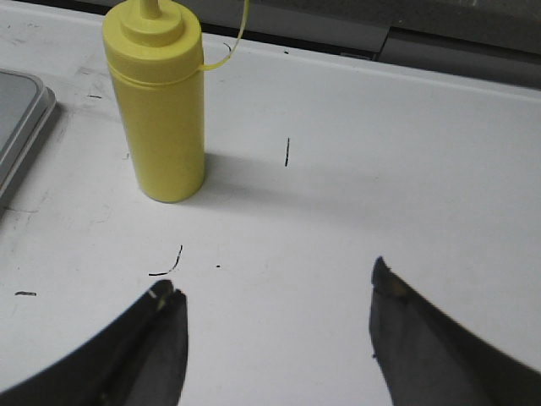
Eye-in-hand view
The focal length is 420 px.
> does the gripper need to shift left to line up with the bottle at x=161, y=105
Yes
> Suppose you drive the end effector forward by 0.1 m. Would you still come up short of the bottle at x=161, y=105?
Yes
